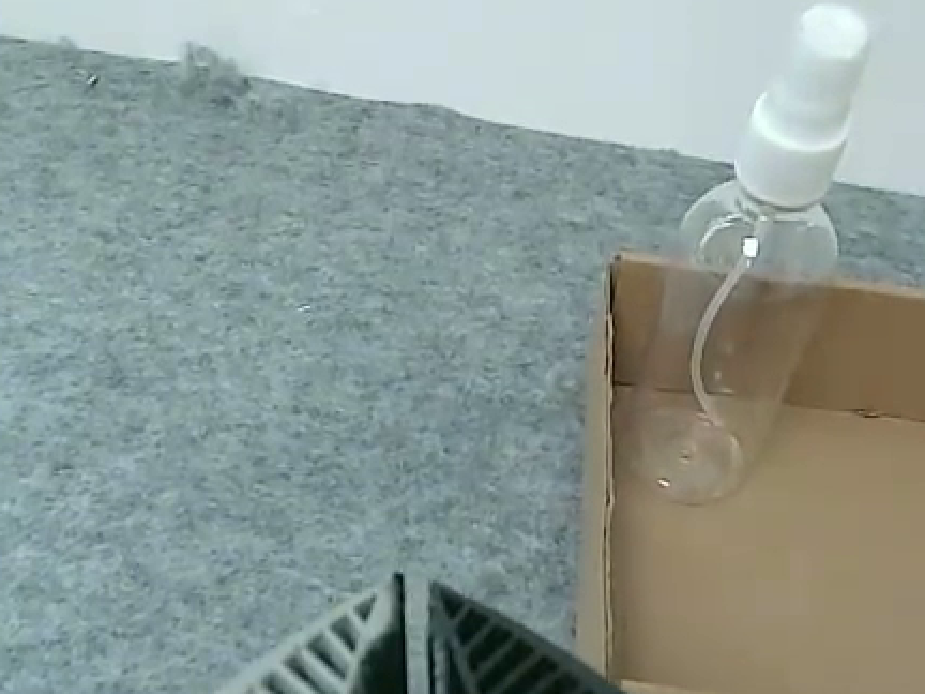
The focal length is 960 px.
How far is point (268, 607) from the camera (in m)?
0.27
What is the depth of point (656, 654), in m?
0.27
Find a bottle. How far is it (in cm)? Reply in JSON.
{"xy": [737, 313], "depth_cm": 26.0}
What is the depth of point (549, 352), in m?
0.35
